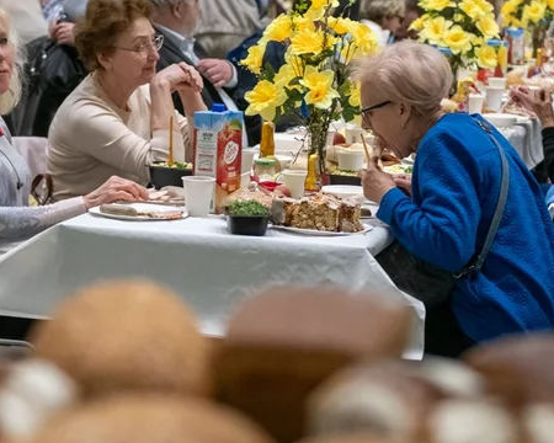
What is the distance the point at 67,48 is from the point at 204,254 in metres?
2.82

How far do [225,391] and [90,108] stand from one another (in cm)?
323

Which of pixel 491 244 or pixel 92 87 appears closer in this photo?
pixel 491 244

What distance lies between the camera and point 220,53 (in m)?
7.35

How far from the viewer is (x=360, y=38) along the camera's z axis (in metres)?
3.79

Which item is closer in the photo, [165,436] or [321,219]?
[165,436]

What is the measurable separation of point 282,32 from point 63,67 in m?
2.00

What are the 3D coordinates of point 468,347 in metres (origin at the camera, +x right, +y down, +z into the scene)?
(0.44, 0.29, 3.23)

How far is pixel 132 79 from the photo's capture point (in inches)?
164

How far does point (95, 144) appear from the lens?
158 inches

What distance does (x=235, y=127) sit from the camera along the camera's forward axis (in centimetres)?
346

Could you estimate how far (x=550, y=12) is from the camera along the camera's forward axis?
8.05 m

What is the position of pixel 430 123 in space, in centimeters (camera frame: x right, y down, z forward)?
(36, -23, 330)

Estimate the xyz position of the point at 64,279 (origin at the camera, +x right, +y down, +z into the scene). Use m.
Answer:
(-0.47, 0.13, 3.13)

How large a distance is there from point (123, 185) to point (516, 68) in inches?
188

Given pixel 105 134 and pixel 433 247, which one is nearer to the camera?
pixel 433 247

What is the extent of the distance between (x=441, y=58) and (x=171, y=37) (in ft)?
6.82

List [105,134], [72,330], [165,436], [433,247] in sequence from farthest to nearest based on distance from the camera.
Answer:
[105,134]
[433,247]
[72,330]
[165,436]

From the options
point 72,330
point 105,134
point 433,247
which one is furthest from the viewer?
point 105,134

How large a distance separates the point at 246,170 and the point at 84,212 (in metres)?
0.67

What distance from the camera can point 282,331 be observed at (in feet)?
2.95

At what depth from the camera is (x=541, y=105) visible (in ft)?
17.4

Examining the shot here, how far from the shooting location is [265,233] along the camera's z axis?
122 inches
